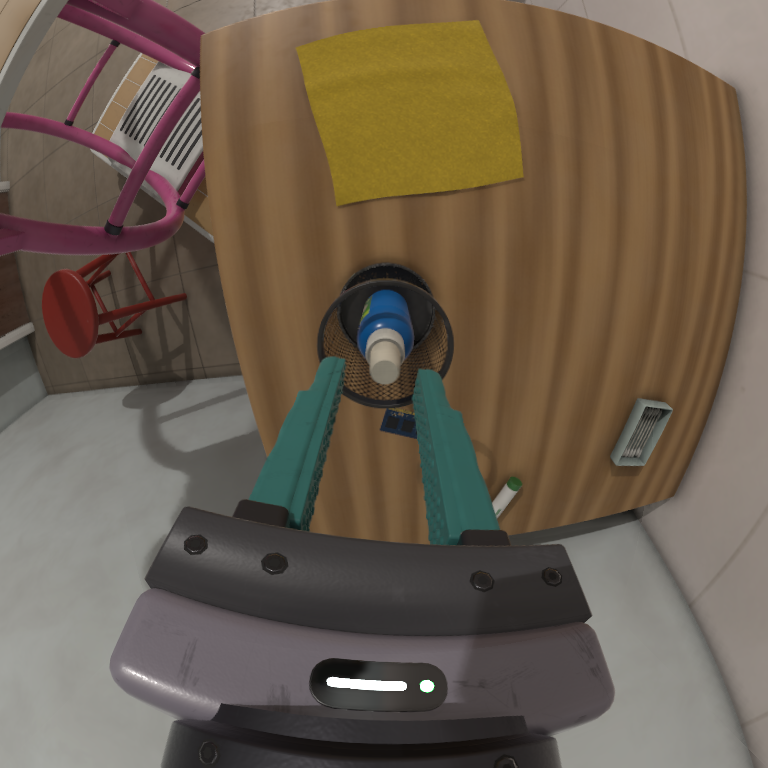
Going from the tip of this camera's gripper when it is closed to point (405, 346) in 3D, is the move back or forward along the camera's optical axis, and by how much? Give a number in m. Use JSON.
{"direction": "forward", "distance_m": 0.040}

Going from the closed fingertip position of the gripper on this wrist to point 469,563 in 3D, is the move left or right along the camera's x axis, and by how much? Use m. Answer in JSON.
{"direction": "right", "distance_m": 0.018}

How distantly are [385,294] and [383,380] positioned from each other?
0.107m

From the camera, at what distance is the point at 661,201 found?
0.228 metres

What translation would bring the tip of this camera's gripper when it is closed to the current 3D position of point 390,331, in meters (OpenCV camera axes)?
(0.006, -0.028, 0.030)

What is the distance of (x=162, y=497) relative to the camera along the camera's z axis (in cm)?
68.1

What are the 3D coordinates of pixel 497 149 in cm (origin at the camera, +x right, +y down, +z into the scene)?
(9.2, -19.1, 22.5)

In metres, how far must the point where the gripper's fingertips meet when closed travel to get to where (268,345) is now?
0.176

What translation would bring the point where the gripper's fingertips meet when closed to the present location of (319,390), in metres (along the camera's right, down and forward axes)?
(-0.023, 0.005, -0.039)

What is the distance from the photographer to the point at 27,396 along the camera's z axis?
3.983 feet

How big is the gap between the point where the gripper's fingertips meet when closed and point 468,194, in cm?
18.3

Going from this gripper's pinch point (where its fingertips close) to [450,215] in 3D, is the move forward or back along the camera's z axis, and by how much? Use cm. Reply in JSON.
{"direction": "forward", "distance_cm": 8.5}

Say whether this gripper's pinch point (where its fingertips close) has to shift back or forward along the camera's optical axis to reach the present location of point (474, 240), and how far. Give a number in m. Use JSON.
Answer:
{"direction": "forward", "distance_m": 0.093}

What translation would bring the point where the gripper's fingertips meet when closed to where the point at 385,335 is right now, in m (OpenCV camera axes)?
(0.003, -0.024, 0.022)

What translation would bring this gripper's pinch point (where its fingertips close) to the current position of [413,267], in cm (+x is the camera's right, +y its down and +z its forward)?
(2.6, -9.4, 10.5)

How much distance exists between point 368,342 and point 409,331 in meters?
0.029

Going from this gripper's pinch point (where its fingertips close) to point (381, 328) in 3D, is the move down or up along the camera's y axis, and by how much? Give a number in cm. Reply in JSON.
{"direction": "up", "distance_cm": 3.0}

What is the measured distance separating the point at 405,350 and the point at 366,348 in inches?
1.10

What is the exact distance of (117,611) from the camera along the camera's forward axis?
15.44 inches

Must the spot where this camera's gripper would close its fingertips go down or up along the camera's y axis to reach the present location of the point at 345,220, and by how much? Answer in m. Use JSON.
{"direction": "up", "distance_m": 0.130}
